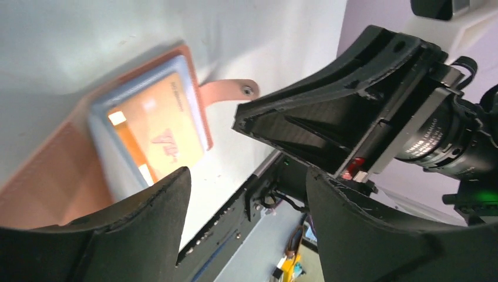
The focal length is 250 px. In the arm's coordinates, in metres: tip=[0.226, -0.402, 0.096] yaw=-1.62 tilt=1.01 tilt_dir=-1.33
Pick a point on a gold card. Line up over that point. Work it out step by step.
Gold card: pixel (151, 120)
Spot straight below the gripper: (163, 134)
Error right in the image ≈ -0.006 m
Error up in the image ≈ 0.015 m
Image right, in the arm's axes = (cos(yaw), sin(yaw)) = (cos(-1.62), sin(-1.62)) = (-0.049, -0.999)
Image up, in the arm's axes = (-sin(yaw), cos(yaw)) = (0.999, -0.049)
Move = error right · image right + error up · image up = -0.006 · (-0.049, -0.999) + 0.015 · (0.999, -0.049) = (0.015, 0.005) m
New position = tip + move = (0.226, -0.402) + (0.015, 0.005) = (0.241, -0.397) m
Length of the move = √(0.015² + 0.005²) = 0.016 m
Lined up already (within 0.02 m)? 0.016 < 0.02, so yes
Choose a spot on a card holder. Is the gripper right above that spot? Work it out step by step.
Card holder: pixel (56, 190)
Spot straight below the gripper: (163, 134)
Error right in the image ≈ -0.069 m
Error up in the image ≈ -0.006 m
Image right, in the arm's axes = (cos(yaw), sin(yaw)) = (cos(-1.62), sin(-1.62)) = (-0.049, -0.999)
Image up, in the arm's axes = (-sin(yaw), cos(yaw)) = (0.999, -0.049)
Move = error right · image right + error up · image up = -0.069 · (-0.049, -0.999) + (-0.006) · (0.999, -0.049) = (-0.003, 0.069) m
New position = tip + move = (0.226, -0.402) + (-0.003, 0.069) = (0.223, -0.333) m
Length of the move = √((-0.003)² + 0.069²) = 0.069 m
Lined up (within 0.02 m)? 0.069 ≥ 0.02, so no
